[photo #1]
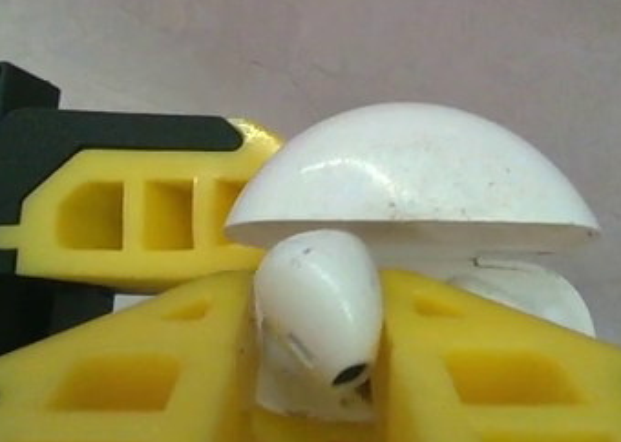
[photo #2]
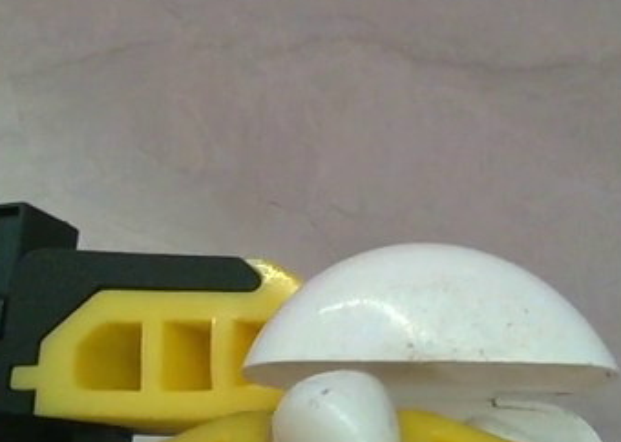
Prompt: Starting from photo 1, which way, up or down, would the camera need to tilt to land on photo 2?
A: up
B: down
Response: A

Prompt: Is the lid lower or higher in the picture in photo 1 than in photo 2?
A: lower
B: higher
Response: B

